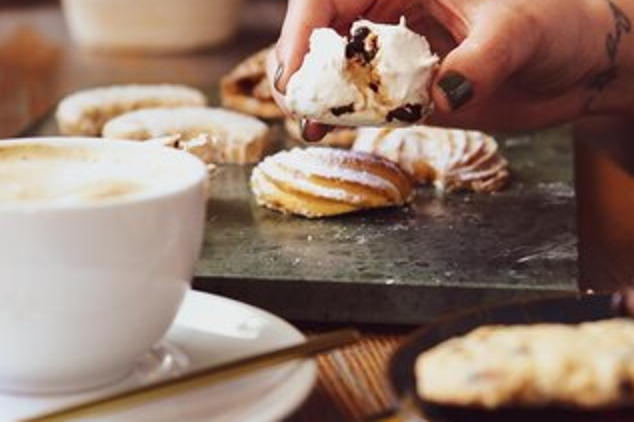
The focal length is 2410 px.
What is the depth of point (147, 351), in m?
0.731
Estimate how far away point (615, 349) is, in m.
0.664
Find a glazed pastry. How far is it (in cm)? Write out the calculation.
Pixel: (197, 125)
Edge pixels: (109, 121), (269, 139)
Apparent size = sqrt((269 - 109)^2 + (139 - 121)^2) = 161 px
True size: about 6.8 cm
Distance = focal length * true size / apparent size = 2410 * 6.8 / 161 = 101.8 cm
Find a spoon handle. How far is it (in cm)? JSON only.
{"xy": [193, 381], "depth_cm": 69.9}
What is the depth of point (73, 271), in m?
0.697
